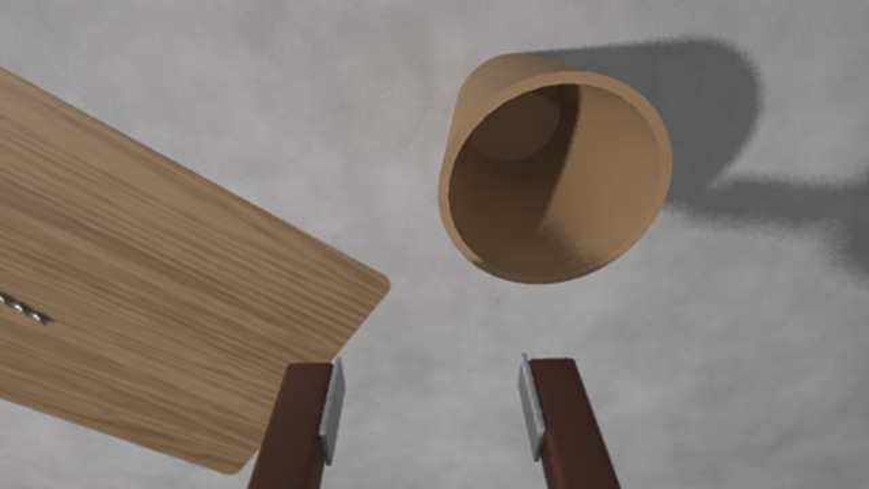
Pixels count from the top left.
in-plane offset from the gripper axis to the cup	49 mm right and 6 mm up
the surface at x=151, y=372 vs the surface at x=683, y=139 nearest fingers	the surface at x=683, y=139
the cup z distance from camera	193 mm
approach-axis distance from the fingertips to the surface at x=98, y=198	119 mm
